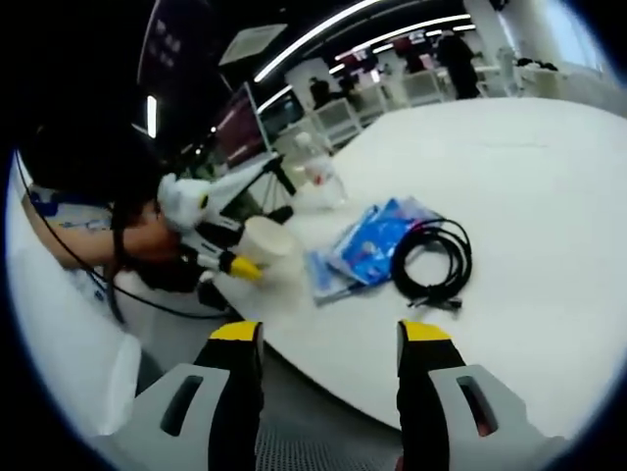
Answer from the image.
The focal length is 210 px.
Between the spot at pixel (303, 225) and the spot at pixel (352, 106), the one that comes first in depth is the spot at pixel (303, 225).
The camera sees the spot at pixel (412, 231) at a depth of 0.27 meters.
The photo places the spot at pixel (353, 350) at a depth of 0.20 meters.
Measured in 3D, the distance from the spot at pixel (353, 350) to the spot at pixel (303, 225) is 0.32 meters.
Along the camera's viewing axis, the spot at pixel (328, 354) is 0.21 meters out.
